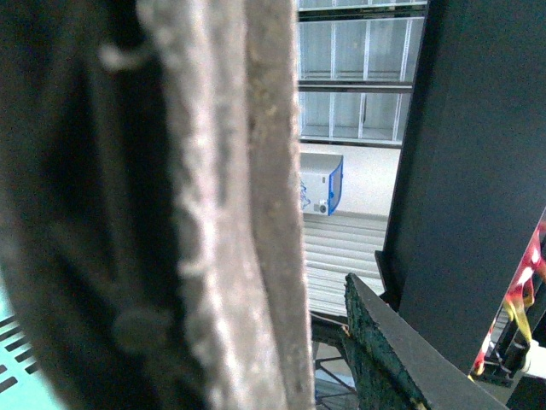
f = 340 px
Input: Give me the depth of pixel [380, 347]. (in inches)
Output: around 2.9 in
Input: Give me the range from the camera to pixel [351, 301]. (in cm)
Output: around 9.4 cm
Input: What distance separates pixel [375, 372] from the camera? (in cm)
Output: around 7.7 cm
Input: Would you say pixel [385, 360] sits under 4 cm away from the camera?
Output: no
